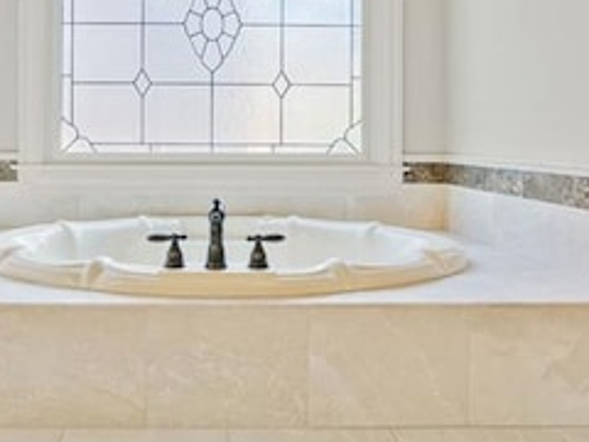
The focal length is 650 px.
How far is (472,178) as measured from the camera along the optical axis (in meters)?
2.52

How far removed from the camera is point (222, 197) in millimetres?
2609

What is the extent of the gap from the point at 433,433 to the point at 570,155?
2.94ft

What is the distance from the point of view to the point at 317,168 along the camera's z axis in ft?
8.67

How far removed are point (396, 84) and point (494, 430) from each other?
1447 millimetres

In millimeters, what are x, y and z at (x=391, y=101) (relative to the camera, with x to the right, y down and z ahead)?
(373, -489, 2650)

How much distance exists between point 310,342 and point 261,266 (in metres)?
0.68

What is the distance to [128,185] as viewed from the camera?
254cm

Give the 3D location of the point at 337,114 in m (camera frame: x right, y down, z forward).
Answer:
(0.16, -0.45, 2.70)

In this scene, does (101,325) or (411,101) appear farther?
(411,101)

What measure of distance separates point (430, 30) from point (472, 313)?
4.77 feet

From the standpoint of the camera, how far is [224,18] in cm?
259

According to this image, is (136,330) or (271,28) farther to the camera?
(271,28)

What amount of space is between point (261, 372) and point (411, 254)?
27.6 inches

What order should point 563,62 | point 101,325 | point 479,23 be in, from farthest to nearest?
point 479,23 > point 563,62 > point 101,325

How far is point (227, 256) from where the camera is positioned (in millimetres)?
2390

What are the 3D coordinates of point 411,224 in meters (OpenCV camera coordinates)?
(0.44, 0.00, 2.71)

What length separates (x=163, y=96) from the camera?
260cm

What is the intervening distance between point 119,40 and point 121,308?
1.45 m

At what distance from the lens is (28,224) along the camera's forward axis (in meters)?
2.48

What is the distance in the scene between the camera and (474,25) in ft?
7.96

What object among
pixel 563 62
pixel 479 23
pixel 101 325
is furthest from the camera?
pixel 479 23

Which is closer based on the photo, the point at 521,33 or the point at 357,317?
the point at 357,317
